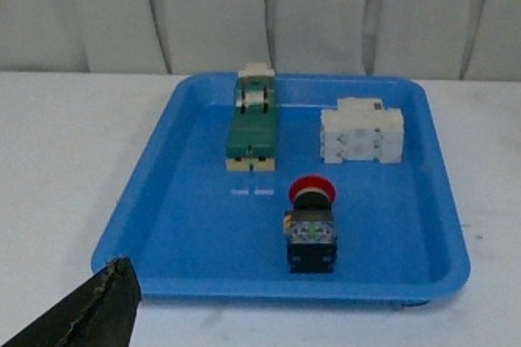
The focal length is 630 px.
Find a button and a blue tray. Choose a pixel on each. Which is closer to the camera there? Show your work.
Button: at (313, 226), depth ≈ 46.5 cm
Blue tray: at (185, 206), depth ≈ 53.6 cm
Compare the depths: 46.5 < 53.6
Answer: button
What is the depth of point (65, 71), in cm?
75.7
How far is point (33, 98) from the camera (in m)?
0.70
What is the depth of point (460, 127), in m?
0.66
